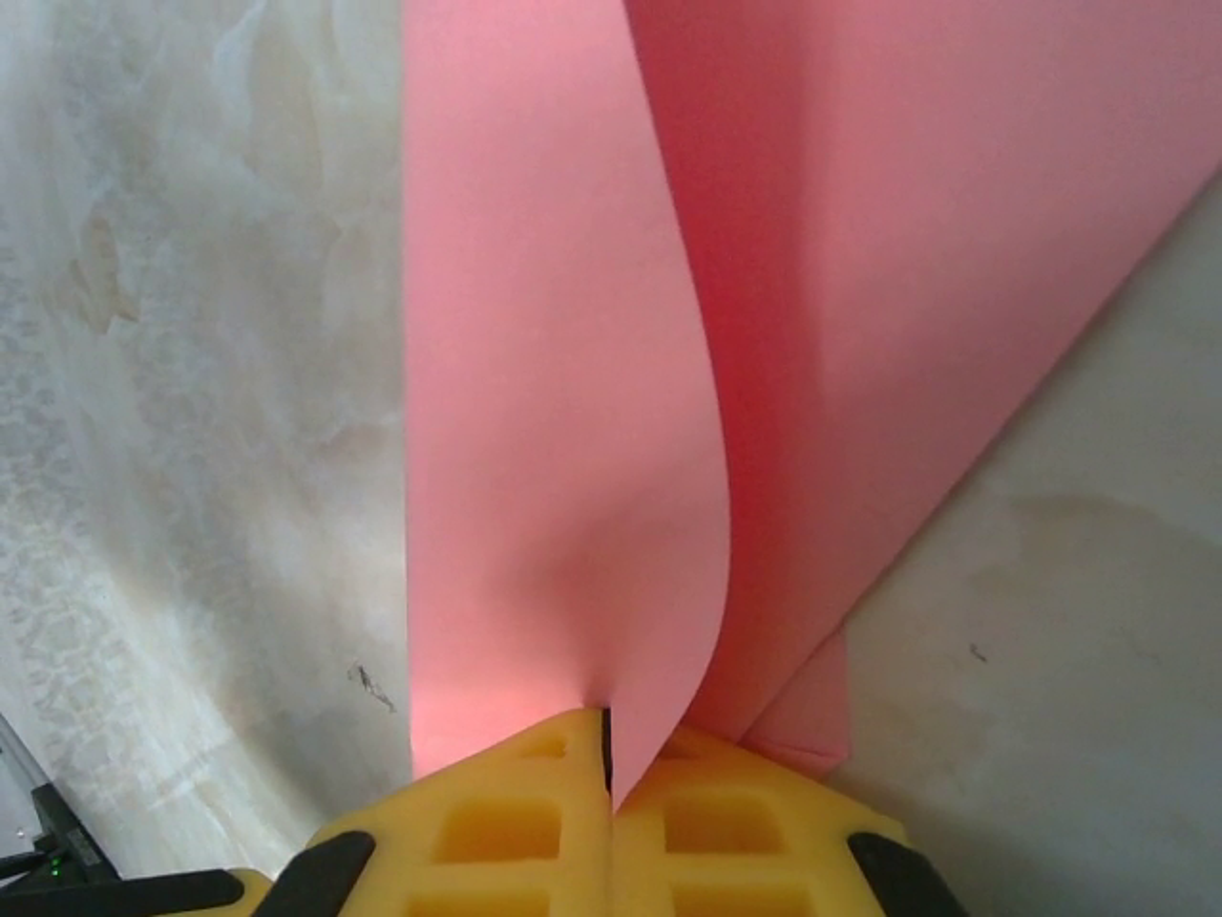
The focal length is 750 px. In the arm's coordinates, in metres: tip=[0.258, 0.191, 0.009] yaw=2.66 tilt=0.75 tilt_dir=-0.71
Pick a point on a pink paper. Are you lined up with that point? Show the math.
Pink paper: at (569, 516)
Spot straight below the gripper: (628, 741)
Offset right in the image ≈ -0.005 m
Offset up in the image ≈ 0.030 m
Image right, in the arm's axes = (cos(yaw), sin(yaw)) = (cos(2.66), sin(2.66)) = (-0.886, 0.463)
Image up, in the arm's axes = (-sin(yaw), cos(yaw)) = (-0.463, -0.886)
Move = offset right × image right + offset up × image up = -0.005 × (-0.886, 0.463) + 0.030 × (-0.463, -0.886) = (-0.009, -0.029) m
New position = tip + move = (0.258, 0.191) + (-0.009, -0.029) = (0.249, 0.162) m
Distance to move = √((-0.009)² + (-0.029)²) = 0.030 m
Lined up (within 0.02 m)? 0.030 ≥ 0.02, so no
